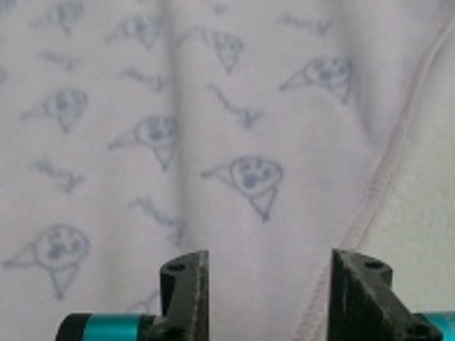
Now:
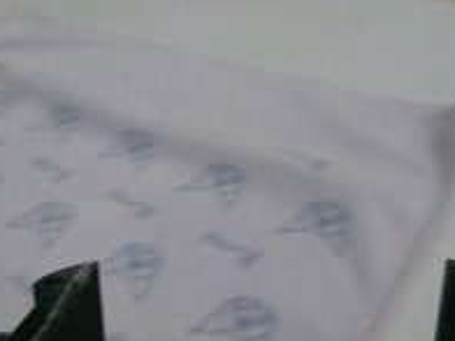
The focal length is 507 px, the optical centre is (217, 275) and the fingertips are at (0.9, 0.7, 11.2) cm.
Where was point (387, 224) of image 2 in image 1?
[388, 59]
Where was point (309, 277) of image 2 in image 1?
[318, 127]
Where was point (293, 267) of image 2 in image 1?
[301, 120]
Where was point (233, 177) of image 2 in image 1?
[237, 41]
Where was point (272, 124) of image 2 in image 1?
out of view
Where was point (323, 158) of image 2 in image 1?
[322, 17]
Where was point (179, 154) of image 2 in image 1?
[182, 26]
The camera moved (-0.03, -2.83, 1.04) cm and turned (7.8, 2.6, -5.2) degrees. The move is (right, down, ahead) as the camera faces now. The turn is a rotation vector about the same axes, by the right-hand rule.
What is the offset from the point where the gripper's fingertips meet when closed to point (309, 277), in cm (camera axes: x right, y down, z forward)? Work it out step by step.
Same point in image 1: (318, 127)
Lens distortion: small
Without the rotation = (318, 127) rotated by (-7.8, -2.6, 5.2) degrees = (301, 209)
Parallax in y = 209 - 277 = -68 px
Pixels from centre = 209 - 275 = -66 px
Depth = (focal length * move down - pixels from centre * move ahead) / parallax = (507 * (-2.83) - (-66) * 1.04) / (-68) = (-1434.81 - (-68.64)) / (-68) = -1366.17 / (-68) = 20.1 cm
Right of the camera = (x - centre x) * depth / focal length = (309 - 217) * 20.1 / 507 = 3.6 cm
Down from the camera = (y - centre y) * depth / focal length = (277 - 275) * 20.1 / 507 = 0.1 cm
From the fingertips = (right, down, depth) - fingertips = (3.6, 0.1, 20.1) - (0.9, 0.7, 11.2) = (2.7, -0.6, 8.9) cm
Between the fingers? no
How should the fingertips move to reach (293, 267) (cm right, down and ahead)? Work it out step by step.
Same point in image 1: (301, 120)
Lens distortion: small
Without the rotation = (301, 120) rotated by (-7.8, -2.6, 5.2) degrees = (285, 200)
Parallax in y = 200 - 267 = -67 px
Pixels from centre = 200 - 275 = -75 px
Depth = (focal length * move down - pixels from centre * move ahead) / parallax = (507 * (-2.83) - (-75) * 1.04) / (-67) = (-1434.81 - (-78)) / (-67) = -1356.81 / (-67) = 20.3 cm
Right of the camera = (x - centre x) * depth / focal length = (293 - 217) * 20.3 / 507 = 3.0 cm
Down from the camera = (y - centre y) * depth / focal length = (267 - 275) * 20.3 / 507 = -0.3 cm
From the fingertips = (right, down, depth) - fingertips = (3.0, -0.3, 20.3) - (0.9, 0.7, 11.2) = (2.1, -1.0, 9.1) cm
Between the fingers? no
